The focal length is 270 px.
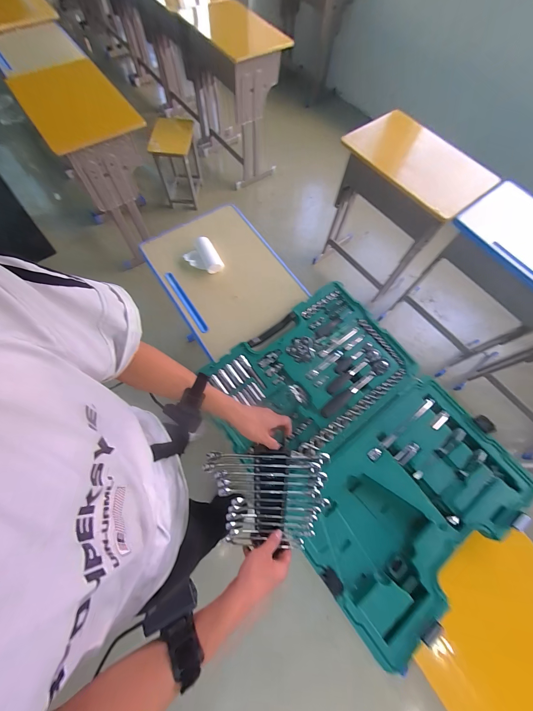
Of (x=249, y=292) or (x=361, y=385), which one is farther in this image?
(x=249, y=292)

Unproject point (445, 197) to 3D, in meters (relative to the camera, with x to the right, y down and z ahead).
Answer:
(0.852, -0.750, 1.274)

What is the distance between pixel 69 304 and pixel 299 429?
1.828 ft

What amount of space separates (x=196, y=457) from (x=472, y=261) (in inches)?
59.87

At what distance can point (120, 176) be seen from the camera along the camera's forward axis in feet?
4.073

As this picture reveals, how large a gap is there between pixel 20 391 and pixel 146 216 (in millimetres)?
1932

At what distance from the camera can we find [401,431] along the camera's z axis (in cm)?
70.2

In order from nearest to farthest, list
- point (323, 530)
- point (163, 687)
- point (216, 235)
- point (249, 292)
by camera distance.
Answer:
point (163, 687) → point (323, 530) → point (249, 292) → point (216, 235)

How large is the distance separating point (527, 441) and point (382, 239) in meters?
1.436

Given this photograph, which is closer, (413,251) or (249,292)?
(249,292)

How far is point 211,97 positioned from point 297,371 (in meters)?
2.135

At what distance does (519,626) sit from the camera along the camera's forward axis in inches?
29.34

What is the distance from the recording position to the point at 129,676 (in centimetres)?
33.0

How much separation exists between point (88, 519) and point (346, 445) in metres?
0.567

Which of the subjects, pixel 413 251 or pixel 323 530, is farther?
pixel 413 251

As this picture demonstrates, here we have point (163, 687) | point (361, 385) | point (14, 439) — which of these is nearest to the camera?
point (14, 439)

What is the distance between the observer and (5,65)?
4.358 ft

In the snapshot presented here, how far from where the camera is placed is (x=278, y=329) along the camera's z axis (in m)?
0.786

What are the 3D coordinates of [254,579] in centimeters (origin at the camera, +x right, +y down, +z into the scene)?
(-1.9, 33.9, 40.7)

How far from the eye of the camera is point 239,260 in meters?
0.947

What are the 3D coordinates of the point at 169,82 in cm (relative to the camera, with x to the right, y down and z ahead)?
(-73.3, -206.1, 202.6)

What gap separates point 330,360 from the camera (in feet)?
2.475

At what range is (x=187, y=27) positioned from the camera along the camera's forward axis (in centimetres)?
153.9
